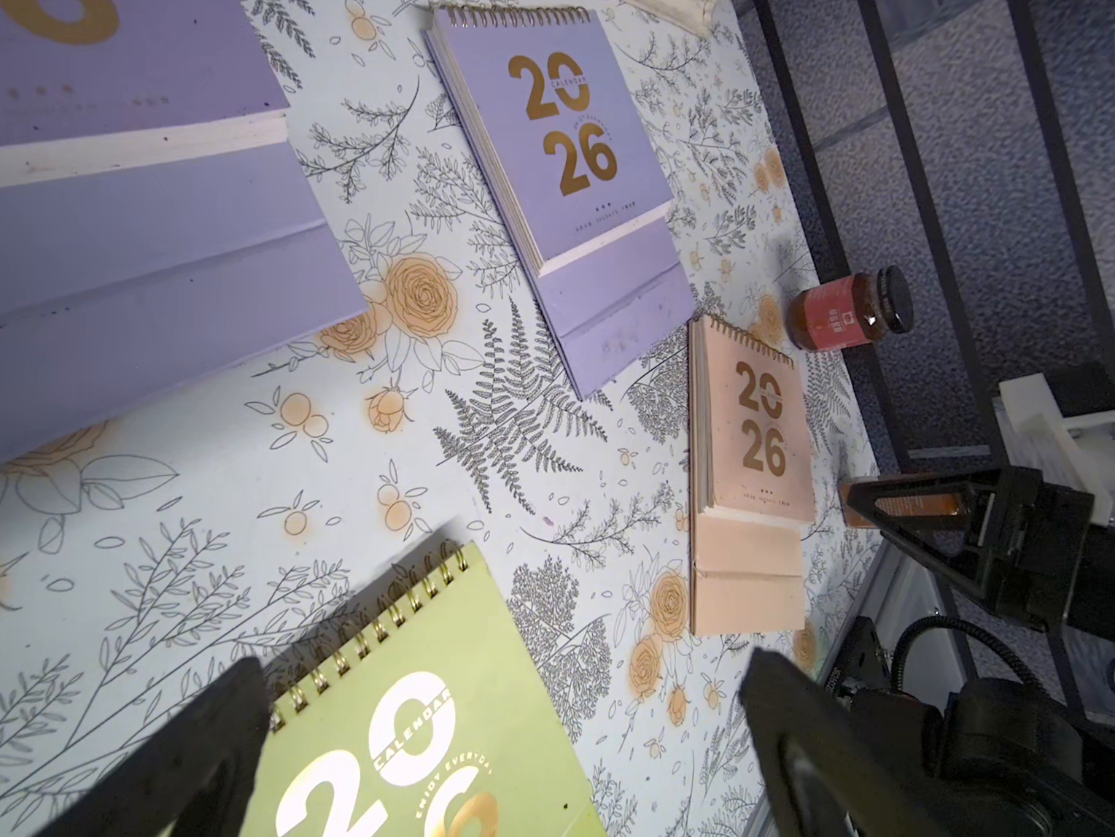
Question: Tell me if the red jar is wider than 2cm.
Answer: Yes

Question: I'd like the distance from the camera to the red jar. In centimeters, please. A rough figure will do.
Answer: 44

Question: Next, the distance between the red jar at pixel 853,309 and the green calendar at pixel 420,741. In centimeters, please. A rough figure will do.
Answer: 47

